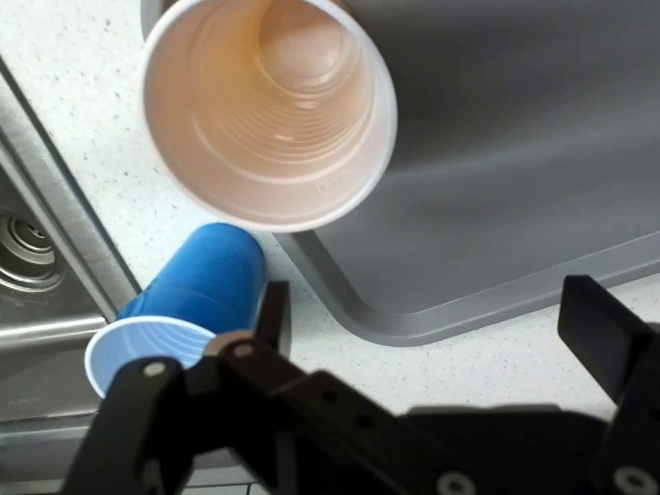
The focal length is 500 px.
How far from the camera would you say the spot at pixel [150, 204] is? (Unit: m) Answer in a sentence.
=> From the viewpoint of this photo, the spot at pixel [150, 204] is 0.35 m away.
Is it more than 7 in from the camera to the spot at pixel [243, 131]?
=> Yes
